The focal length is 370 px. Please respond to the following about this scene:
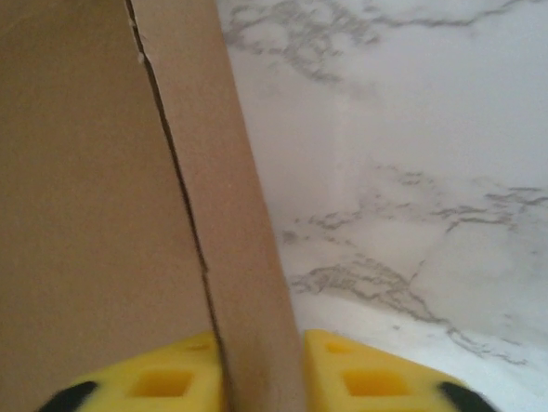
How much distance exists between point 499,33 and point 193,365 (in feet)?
0.34

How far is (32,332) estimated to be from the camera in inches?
5.69

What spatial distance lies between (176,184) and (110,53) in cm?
4.9

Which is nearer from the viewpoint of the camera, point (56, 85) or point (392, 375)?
point (392, 375)

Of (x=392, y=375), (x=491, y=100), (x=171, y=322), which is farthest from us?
(x=171, y=322)

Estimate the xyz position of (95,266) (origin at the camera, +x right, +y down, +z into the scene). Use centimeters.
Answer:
(-6.5, 2.2, 13.1)

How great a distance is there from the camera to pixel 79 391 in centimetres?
6.0

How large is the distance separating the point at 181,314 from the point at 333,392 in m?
0.07

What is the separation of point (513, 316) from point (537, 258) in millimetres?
17

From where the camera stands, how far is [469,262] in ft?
0.32

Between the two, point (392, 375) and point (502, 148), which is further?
point (502, 148)

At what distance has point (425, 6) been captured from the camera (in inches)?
3.65

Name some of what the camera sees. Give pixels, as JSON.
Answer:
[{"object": "side wall", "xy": [240, 211]}]

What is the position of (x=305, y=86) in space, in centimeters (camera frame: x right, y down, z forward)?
(0.9, -3.4, 10.5)

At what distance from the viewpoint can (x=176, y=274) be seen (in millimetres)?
121

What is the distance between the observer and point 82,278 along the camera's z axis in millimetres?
133

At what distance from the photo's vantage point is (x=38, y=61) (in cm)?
12.7

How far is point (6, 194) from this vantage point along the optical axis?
0.456 feet
